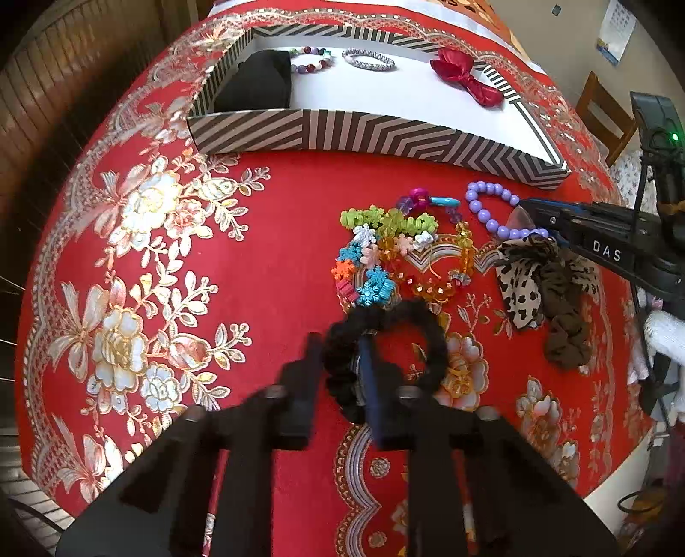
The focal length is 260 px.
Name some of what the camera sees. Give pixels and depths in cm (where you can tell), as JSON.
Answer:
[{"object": "red cloth", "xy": [266, 266], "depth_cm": 14.0}, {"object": "black scrunchie", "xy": [381, 360]}]

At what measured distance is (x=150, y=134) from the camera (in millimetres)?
168

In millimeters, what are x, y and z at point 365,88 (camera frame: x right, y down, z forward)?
(26, -188, 207)

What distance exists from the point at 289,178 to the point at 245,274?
70 mm

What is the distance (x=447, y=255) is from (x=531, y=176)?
5.25 inches

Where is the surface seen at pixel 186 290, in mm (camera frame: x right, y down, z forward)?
(-86, 5, 130)

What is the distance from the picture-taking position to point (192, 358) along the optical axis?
0.391ft

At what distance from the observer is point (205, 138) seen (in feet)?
0.467

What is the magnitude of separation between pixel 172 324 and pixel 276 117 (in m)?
0.135

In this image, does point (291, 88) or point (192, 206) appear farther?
point (291, 88)

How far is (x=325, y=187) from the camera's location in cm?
16.1

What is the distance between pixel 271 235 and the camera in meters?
0.146

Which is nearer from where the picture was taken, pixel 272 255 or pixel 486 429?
pixel 486 429

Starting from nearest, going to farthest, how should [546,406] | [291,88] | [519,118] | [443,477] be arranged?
1. [443,477]
2. [546,406]
3. [291,88]
4. [519,118]

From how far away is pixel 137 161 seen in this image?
6.15 inches

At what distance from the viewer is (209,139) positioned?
14.4 cm

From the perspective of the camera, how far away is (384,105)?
20.0 centimetres

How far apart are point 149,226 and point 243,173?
7.4cm
